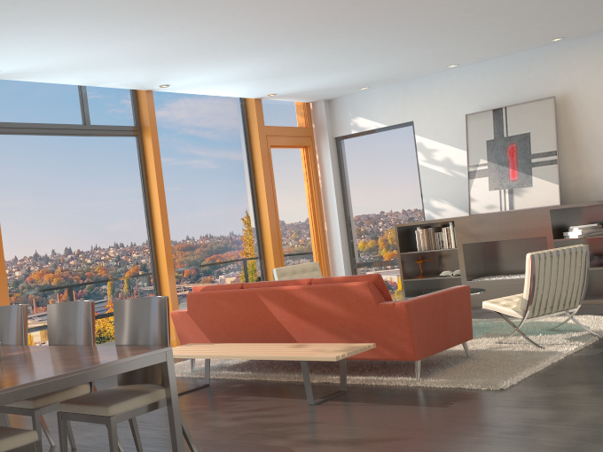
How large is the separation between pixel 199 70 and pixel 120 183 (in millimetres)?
1679

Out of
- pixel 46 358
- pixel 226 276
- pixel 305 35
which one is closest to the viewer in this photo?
pixel 46 358

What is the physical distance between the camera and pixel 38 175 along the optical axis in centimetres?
846

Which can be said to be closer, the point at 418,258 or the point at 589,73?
the point at 589,73

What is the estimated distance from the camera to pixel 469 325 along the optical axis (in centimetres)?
645

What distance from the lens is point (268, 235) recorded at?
11020 mm

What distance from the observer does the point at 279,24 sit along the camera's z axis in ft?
23.7

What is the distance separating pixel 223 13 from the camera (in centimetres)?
666

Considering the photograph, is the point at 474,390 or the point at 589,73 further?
the point at 589,73

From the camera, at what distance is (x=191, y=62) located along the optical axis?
831cm

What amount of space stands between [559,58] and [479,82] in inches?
43.2

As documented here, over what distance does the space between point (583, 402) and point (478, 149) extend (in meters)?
5.87

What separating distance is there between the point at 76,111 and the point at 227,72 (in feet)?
5.82

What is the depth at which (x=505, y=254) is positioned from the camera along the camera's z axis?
9656mm

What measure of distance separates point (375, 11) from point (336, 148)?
4.85 m

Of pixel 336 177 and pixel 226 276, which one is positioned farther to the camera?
pixel 336 177

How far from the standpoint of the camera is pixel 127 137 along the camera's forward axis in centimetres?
944

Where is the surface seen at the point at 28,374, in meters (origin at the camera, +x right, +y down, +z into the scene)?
(-1.33, 0.72, 3.80)

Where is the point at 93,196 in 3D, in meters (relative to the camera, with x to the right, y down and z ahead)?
(-2.39, -0.34, 8.98)

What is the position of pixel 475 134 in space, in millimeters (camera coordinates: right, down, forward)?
(2273, -1198, 10310)

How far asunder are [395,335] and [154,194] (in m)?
4.58

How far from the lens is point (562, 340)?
264 inches

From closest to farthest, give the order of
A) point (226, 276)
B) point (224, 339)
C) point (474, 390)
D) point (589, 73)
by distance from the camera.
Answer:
point (474, 390), point (224, 339), point (589, 73), point (226, 276)
